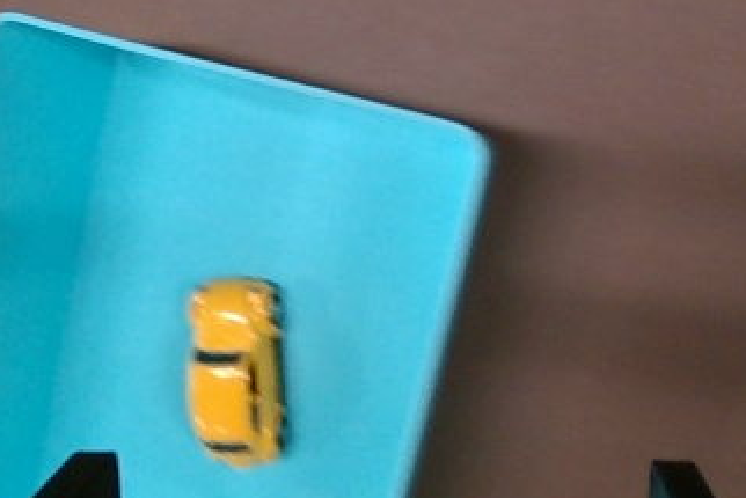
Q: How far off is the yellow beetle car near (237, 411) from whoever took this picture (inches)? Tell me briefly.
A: In this image, the depth of the yellow beetle car near (237, 411) is roughly 18.8 in.
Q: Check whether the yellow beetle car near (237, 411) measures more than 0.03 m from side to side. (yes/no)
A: yes
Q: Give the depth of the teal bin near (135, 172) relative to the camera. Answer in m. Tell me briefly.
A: The teal bin near (135, 172) appears at a camera distance of 0.510 m.
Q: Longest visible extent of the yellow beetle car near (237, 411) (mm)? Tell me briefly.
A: Tip to tip, the yellow beetle car near (237, 411) measures about 103 mm.
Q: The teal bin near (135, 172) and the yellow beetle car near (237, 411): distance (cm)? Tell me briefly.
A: From the teal bin near (135, 172) to the yellow beetle car near (237, 411) it is 14.6 cm.
